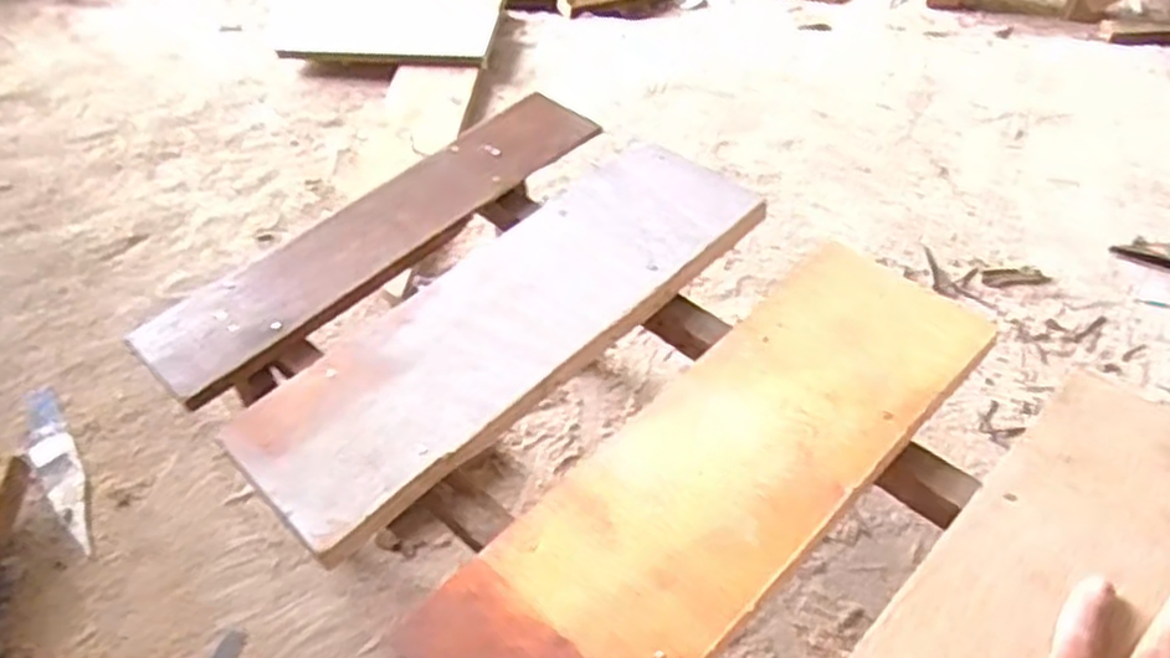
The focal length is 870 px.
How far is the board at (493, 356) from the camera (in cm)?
53.7
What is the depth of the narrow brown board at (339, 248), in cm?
61.4
